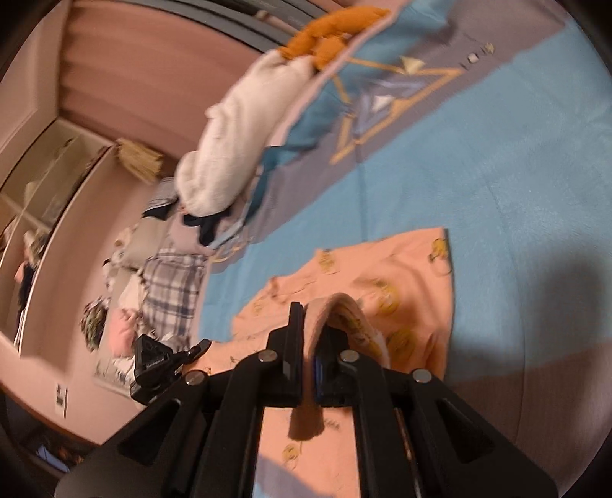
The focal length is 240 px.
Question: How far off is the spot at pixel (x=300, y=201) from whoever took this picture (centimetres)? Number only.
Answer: 38.8

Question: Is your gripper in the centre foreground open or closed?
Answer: It is closed around a fold of fabric.

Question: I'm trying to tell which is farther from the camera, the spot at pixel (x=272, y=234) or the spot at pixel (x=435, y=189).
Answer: spot at pixel (x=272, y=234)

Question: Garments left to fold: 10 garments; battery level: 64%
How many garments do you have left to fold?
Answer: I have 10 garments left to fold.

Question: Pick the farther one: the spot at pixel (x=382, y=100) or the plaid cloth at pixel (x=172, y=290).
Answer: plaid cloth

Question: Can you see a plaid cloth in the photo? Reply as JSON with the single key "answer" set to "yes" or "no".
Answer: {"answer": "yes"}

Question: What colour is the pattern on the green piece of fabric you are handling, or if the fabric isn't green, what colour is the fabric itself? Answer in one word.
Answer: Peach

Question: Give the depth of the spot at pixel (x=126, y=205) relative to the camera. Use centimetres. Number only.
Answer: 134.1

